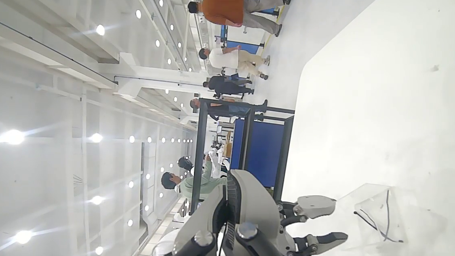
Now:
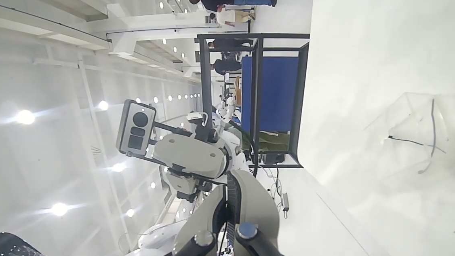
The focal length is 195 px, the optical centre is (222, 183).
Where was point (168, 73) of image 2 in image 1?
[166, 118]
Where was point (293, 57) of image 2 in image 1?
[279, 124]
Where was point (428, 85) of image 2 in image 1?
[388, 181]
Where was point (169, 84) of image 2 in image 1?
[165, 127]
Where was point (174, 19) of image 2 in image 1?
[179, 75]
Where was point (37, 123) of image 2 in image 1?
[25, 144]
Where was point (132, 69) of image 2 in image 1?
[131, 110]
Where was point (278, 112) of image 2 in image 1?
[262, 170]
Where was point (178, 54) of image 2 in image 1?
[177, 103]
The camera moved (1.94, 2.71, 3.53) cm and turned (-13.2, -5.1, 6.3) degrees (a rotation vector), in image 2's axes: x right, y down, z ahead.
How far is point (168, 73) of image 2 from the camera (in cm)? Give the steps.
Same point in image 1: (166, 118)
Lens distortion: small
Without the rotation = (166, 118) rotated by (13.2, 5.1, -6.3) degrees = (170, 72)
Shift in x = 170 − 168 = 2 px, too small to triangulate
Depth by eye ≈ 647.7 cm
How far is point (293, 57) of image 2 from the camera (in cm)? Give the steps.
Same point in image 1: (279, 124)
Lens distortion: small
Without the rotation = (279, 124) rotated by (13.2, 5.1, -6.3) degrees = (295, 59)
Shift in x = 295 − 293 = 2 px, too small to triangulate
Depth by eye ≈ 149.4 cm
